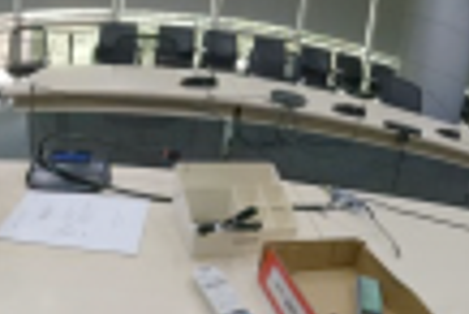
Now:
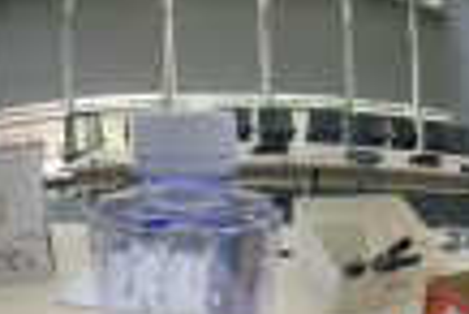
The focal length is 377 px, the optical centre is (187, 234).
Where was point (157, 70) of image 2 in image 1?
out of view
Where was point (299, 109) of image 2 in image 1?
[245, 34]
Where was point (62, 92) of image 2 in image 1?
[11, 5]
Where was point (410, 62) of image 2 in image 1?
[368, 6]
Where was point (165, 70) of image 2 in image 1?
out of view
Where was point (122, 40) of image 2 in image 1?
out of view
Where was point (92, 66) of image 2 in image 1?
out of view
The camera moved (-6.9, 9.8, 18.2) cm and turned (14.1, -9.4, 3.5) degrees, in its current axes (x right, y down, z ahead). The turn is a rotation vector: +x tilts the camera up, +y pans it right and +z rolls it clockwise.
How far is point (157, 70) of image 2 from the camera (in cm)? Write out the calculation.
Match in image 1: out of view, so can't triangulate
Estimated depth ≈ 475.9 cm
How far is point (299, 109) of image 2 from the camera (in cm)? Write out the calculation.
Match in image 1: (245, 34)
Lens distortion: too large to triangulate
Estimated depth ≈ 495.4 cm
